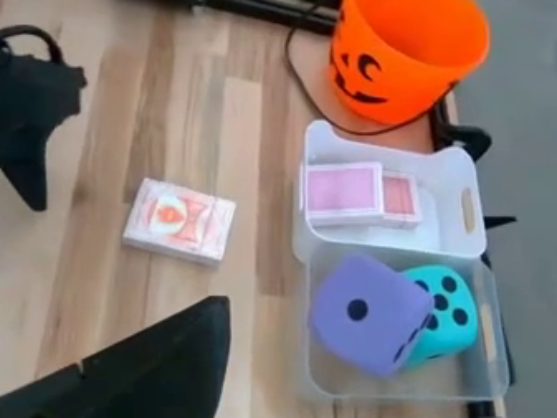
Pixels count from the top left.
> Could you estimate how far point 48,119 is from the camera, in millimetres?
Around 436 mm.
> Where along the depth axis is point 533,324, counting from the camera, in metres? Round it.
Close to 1.64 m.
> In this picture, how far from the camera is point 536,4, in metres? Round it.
Around 2.52 m.
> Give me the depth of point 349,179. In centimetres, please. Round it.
57 cm, roughly.
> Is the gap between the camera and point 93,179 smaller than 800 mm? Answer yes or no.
yes
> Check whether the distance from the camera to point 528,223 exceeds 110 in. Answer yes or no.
no
